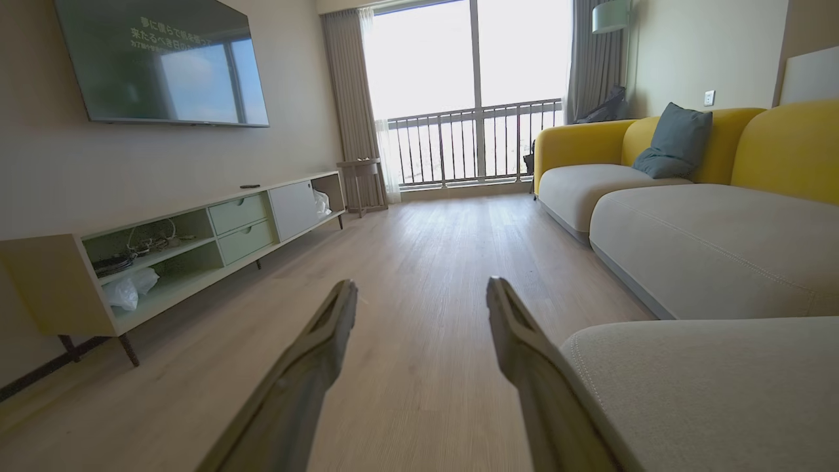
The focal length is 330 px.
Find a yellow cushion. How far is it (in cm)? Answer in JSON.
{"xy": [784, 172], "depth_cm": 100.8}
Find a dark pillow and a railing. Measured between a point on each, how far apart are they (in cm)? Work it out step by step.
Dark pillow: pixel (668, 159), depth ≈ 146.4 cm
Railing: pixel (447, 143), depth ≈ 359.0 cm
Gap across the image ≈ 106.6 cm
Depth gap = 359.0 − 146.4 = 212.6 cm
Distance = √(gap across the image² + depth gap²) = √(106.6² + 212.6²) = 237.8 cm
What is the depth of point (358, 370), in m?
0.979
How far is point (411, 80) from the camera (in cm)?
350.6
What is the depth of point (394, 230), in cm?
248.7
